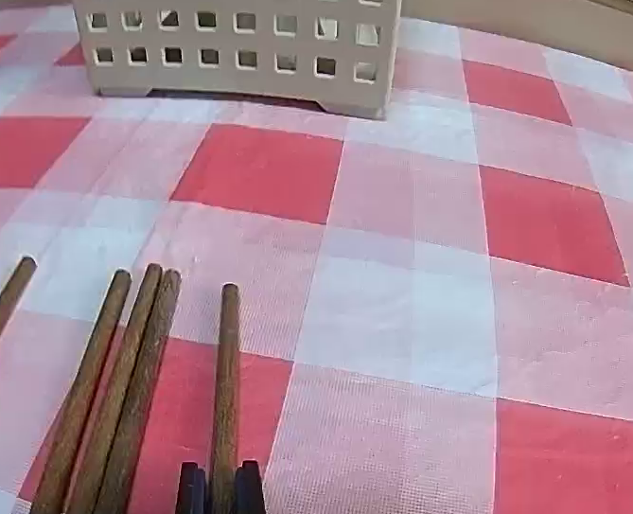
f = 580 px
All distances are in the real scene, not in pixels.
**What's the length of the vector from the spot at (x=308, y=409) to the spot at (x=31, y=294)? No need to be exact.**
9 cm

**Taking depth into account, what's the distance between the spot at (x=113, y=285) and the spot at (x=86, y=487)? No need to be exact.**
7 cm

**Give the depth of the spot at (x=308, y=409) relative to the camera. No need to be exact.**
14 cm

